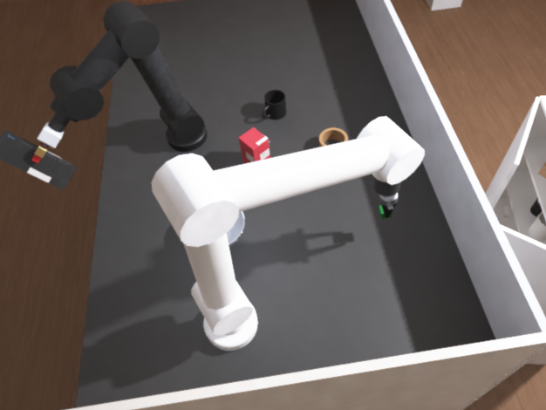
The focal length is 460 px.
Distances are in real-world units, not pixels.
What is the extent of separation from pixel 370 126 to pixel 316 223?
0.450 m

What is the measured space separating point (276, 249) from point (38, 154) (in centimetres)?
70.8

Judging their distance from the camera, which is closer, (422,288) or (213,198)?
(213,198)

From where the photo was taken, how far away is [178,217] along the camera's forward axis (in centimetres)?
71.8

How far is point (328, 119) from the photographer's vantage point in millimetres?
1633

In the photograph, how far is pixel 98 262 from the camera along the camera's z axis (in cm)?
137.5

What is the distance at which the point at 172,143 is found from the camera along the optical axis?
5.174ft

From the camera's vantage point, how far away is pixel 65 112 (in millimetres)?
1254

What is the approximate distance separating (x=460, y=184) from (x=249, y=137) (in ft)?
2.099

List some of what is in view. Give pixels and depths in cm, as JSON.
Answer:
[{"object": "box", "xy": [254, 146], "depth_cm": 142.2}, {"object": "mug", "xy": [275, 109], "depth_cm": 160.8}]

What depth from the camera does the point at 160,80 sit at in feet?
4.432

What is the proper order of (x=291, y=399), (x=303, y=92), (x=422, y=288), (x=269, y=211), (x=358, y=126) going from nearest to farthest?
(x=291, y=399), (x=422, y=288), (x=269, y=211), (x=358, y=126), (x=303, y=92)

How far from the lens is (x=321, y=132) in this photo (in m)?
1.602

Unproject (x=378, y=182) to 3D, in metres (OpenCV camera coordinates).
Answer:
(0.258, -0.054, 1.108)

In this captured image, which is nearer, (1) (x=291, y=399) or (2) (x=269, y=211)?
(1) (x=291, y=399)

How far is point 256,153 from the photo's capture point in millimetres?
1446

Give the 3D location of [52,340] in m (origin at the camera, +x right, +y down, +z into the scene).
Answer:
(-1.049, 0.646, 2.233)

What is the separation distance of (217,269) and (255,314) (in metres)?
0.356
